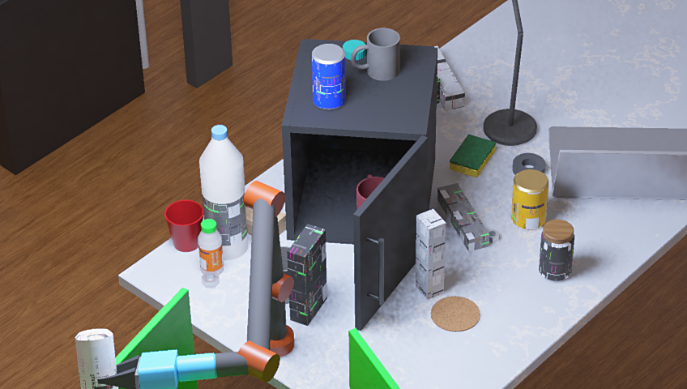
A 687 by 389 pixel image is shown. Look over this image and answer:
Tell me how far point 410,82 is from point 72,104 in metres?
1.590

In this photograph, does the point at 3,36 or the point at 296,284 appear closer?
the point at 296,284

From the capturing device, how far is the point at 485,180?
413.2 centimetres

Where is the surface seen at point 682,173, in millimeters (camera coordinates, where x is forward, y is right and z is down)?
(3955, 702, -44)

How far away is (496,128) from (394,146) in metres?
0.240

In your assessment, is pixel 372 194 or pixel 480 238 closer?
pixel 372 194

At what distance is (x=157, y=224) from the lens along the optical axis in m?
5.016

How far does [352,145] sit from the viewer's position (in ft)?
13.726

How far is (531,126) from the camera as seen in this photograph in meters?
4.243

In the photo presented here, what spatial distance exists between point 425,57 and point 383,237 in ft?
1.455

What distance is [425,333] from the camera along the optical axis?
378.1cm

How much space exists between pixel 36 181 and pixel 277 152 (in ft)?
2.155

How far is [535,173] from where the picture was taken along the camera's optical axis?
397.6 centimetres

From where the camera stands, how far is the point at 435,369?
12.155 feet

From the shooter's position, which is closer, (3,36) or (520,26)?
(520,26)

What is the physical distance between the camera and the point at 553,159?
13.663 feet

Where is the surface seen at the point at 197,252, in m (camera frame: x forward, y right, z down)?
(3.969, -0.304, 0.120)
